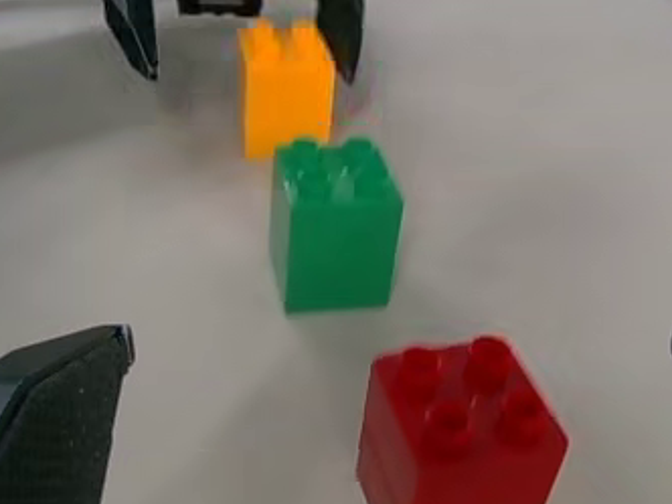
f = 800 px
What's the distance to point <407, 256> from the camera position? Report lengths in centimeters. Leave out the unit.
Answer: 26.6
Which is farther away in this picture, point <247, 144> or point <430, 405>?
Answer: point <247, 144>
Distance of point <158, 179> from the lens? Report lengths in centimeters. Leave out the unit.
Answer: 28.8
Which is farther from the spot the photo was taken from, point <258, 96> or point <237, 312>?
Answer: point <258, 96>
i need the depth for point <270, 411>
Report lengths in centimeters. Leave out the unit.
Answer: 20.9
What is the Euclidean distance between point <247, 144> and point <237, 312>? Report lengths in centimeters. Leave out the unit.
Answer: 7.6
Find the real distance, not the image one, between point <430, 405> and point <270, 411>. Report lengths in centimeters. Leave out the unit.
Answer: 7.1
